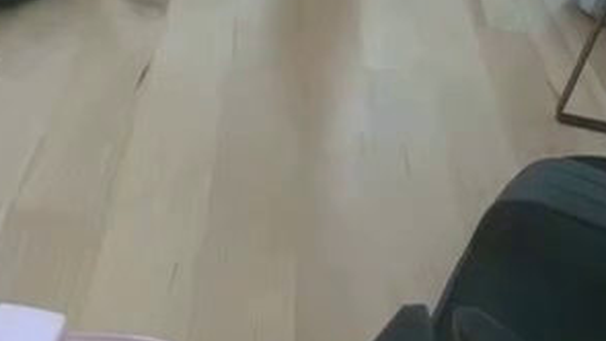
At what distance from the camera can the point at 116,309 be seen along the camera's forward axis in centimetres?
30.7

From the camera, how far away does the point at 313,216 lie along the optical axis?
36.5 centimetres

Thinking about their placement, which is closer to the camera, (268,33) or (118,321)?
(118,321)

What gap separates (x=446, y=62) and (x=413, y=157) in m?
0.120

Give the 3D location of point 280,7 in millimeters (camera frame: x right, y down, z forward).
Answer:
(-15, -123, 528)

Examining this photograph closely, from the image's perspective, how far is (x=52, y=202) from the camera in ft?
1.155

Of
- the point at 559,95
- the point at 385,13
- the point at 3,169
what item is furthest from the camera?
the point at 385,13

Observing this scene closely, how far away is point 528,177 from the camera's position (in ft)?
1.053

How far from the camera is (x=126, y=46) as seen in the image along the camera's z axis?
0.464m

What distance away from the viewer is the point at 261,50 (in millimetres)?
481

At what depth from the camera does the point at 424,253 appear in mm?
353

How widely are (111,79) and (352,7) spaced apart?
204 millimetres

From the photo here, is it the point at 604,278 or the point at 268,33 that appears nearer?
the point at 604,278

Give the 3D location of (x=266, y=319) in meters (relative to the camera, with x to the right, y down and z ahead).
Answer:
(-0.017, 0.069, 0.311)

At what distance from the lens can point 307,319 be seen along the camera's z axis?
31.3 cm

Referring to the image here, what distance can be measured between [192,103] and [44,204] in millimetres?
113

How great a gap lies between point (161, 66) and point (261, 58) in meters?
0.067

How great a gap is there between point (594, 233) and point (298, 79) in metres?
0.235

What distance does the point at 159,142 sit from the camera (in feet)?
1.297

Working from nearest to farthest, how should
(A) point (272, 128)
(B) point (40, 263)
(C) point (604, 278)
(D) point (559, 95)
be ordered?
(C) point (604, 278), (B) point (40, 263), (A) point (272, 128), (D) point (559, 95)

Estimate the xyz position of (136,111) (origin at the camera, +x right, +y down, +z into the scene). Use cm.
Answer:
(-9.7, -3.4, 41.4)

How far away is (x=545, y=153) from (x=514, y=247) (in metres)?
0.151

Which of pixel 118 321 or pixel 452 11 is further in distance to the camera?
pixel 452 11
